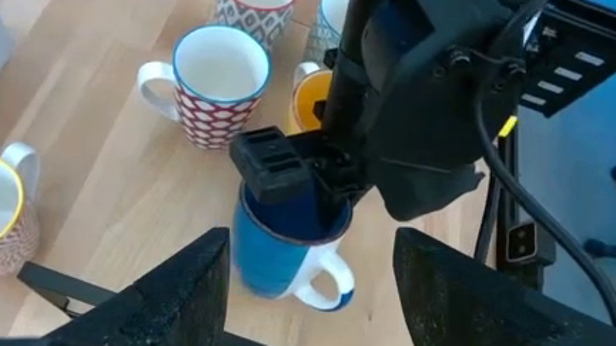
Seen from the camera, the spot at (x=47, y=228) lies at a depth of 44 centimeters.
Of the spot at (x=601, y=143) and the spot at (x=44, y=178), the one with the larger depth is the spot at (x=601, y=143).
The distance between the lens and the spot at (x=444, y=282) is 8 centimeters.
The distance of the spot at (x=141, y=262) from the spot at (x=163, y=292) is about 37 centimeters.
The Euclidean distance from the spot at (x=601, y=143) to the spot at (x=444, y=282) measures 231 centimeters.
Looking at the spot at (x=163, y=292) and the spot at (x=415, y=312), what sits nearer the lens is the spot at (x=163, y=292).
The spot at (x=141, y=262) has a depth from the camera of 41 centimeters.
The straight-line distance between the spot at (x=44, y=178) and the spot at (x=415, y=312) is 47 centimeters.
